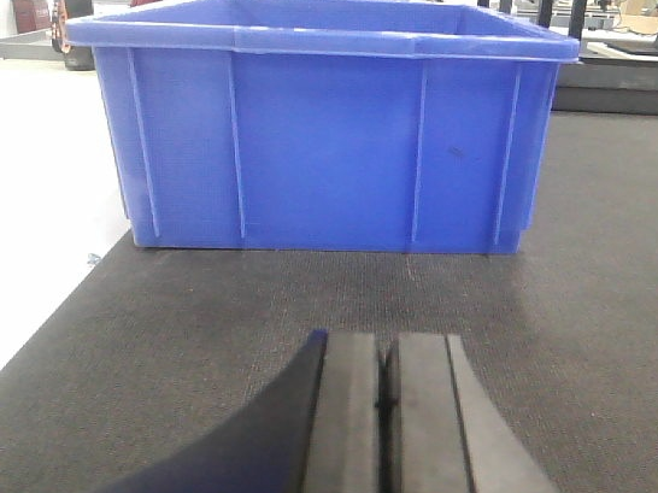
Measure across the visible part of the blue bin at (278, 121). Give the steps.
Physical span ≈ 31.9 cm
Edge pixels: (109, 118), (546, 127)
Span in pixels = √((546 - 109)² + (127 - 118)²) = 437 px
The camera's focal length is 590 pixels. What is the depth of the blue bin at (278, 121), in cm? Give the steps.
Depth = focal length · physical span / span in pixels = 590 · 31.9 / 437 = 43.1 cm
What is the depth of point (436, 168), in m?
0.464
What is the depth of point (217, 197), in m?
0.455
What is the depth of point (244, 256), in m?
0.465
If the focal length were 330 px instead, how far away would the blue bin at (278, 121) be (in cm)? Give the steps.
Depth = focal length · physical span / span in pixels = 330 · 31.9 / 437 = 24.1 cm
